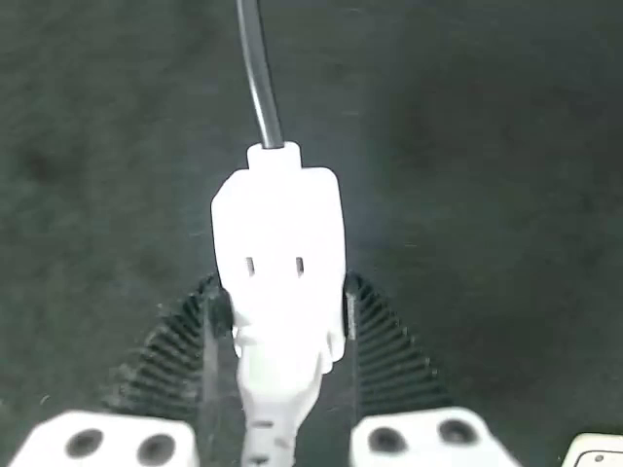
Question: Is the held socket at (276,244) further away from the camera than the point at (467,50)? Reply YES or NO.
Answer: NO

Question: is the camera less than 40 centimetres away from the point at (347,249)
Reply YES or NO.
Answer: YES

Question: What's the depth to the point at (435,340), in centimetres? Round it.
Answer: 22 centimetres

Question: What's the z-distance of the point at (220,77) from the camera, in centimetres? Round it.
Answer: 18 centimetres

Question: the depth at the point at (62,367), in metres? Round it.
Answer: 0.22 metres

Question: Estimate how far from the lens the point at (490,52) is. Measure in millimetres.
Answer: 181 millimetres

